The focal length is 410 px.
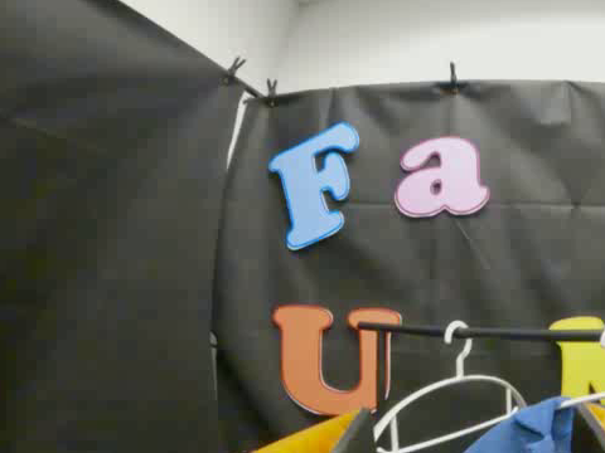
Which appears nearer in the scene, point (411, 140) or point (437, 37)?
point (411, 140)

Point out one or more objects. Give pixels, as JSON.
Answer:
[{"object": "empty white hanger", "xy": [443, 399]}]

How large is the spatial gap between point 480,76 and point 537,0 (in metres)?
1.432

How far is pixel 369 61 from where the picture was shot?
211.0 centimetres

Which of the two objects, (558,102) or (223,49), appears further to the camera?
(223,49)

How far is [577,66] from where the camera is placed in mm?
1527

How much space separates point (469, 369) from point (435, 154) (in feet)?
1.904

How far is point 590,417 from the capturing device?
0.327 feet

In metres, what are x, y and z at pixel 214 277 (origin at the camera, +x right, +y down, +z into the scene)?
(-0.230, 0.139, 1.010)

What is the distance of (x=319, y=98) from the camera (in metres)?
1.176

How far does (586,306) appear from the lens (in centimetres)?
65.5

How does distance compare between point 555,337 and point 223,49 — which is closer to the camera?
point 555,337

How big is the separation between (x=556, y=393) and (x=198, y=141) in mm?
1088

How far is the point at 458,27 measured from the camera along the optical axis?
1.917m

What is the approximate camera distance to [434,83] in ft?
3.474

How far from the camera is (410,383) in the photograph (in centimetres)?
77.4

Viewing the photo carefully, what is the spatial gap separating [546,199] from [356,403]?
673 millimetres

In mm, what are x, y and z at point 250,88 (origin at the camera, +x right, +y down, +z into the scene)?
(-204, -489, 1248)
